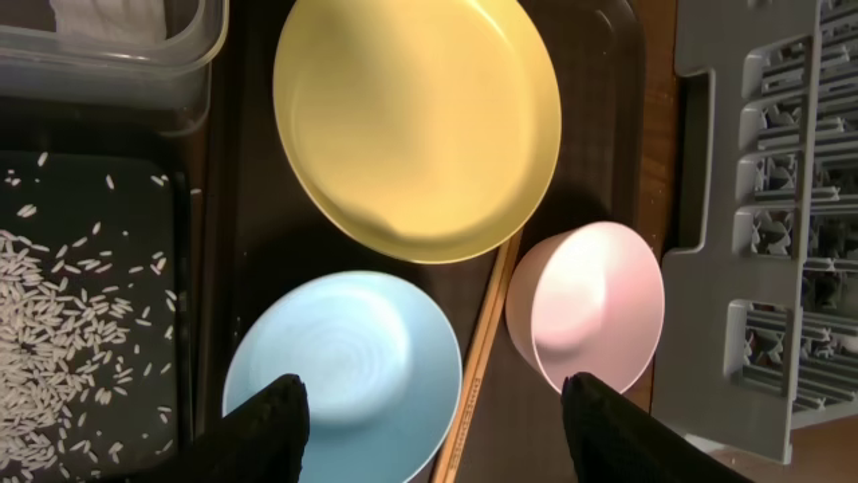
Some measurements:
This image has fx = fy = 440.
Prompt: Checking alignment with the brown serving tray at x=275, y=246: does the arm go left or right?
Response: Left.

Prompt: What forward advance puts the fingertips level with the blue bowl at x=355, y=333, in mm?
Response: Roughly 138 mm.

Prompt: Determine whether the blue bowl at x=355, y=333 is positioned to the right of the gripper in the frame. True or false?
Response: False.

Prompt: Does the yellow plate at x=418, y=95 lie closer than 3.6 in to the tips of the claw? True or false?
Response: False.

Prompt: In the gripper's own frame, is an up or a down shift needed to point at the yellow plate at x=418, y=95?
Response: Up.

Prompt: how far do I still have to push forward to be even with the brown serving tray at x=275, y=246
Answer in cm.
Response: Roughly 14.3 cm.

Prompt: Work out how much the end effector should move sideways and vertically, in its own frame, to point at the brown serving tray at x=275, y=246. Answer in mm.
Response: Left by 86 mm; down by 35 mm.

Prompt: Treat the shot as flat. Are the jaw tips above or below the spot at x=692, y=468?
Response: Above.

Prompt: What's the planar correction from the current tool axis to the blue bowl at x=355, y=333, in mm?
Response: Left by 45 mm; down by 90 mm.

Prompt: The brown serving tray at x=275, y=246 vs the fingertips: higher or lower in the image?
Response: Higher.

